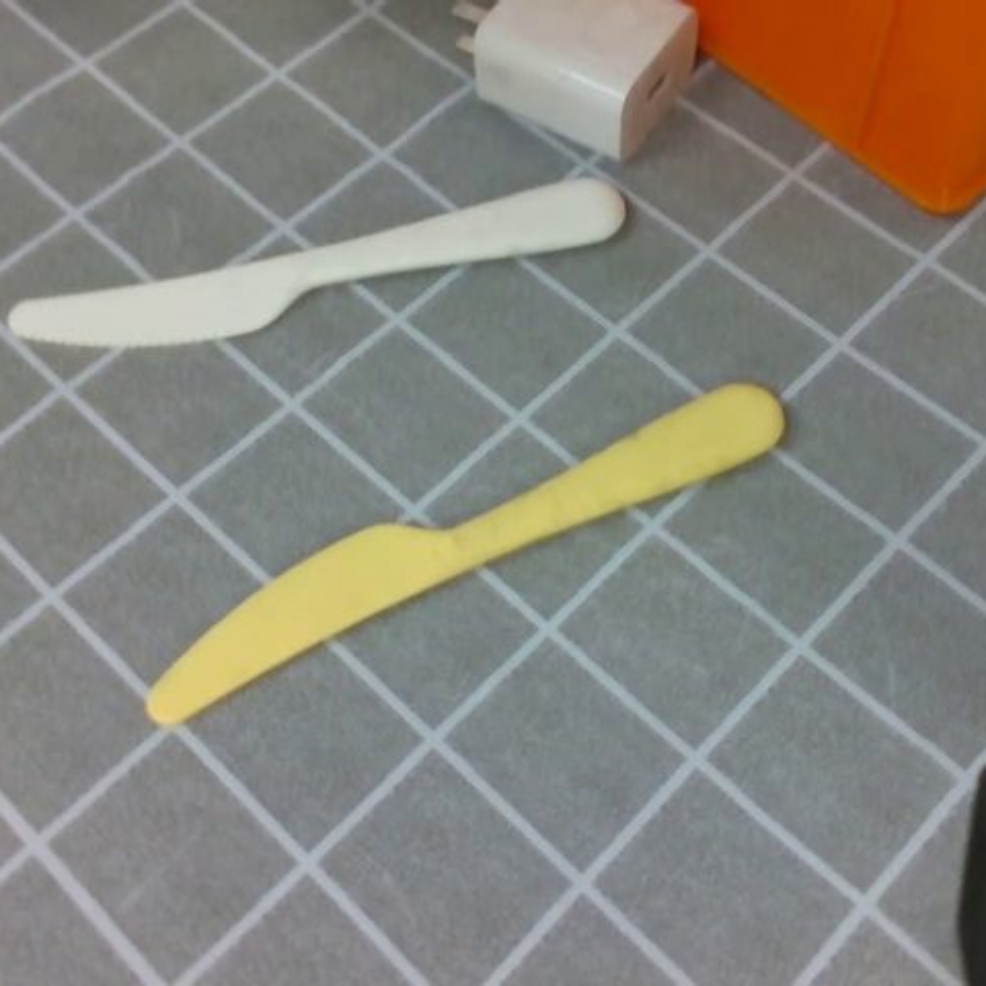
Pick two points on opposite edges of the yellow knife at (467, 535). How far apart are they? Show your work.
True size ≈ 17.3 cm
Opposite edges: (164, 674), (771, 396)
Apparent size = sqrt((771 - 164)^2 + (674 - 396)^2) = 668 px
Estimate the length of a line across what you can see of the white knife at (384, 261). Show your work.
True size ≈ 17.4 cm
Opposite edges: (33, 339), (623, 209)
Apparent size = sqrt((623 - 33)^2 + (339 - 209)^2) = 604 px
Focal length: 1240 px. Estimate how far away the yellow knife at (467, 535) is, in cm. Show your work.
Depth = focal length * true size / apparent size = 1240 * 17.3 / 668 = 32.1 cm
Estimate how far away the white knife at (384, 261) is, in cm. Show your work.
Depth = focal length * true size / apparent size = 1240 * 17.4 / 604 = 35.7 cm
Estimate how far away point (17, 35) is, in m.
0.413
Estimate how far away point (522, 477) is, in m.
0.334
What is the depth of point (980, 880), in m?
0.114
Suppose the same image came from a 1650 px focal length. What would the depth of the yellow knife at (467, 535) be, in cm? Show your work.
Depth = focal length * true size / apparent size = 1650 * 17.3 / 668 = 42.7 cm
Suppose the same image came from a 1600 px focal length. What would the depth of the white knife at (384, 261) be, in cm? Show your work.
Depth = focal length * true size / apparent size = 1600 * 17.4 / 604 = 46.1 cm
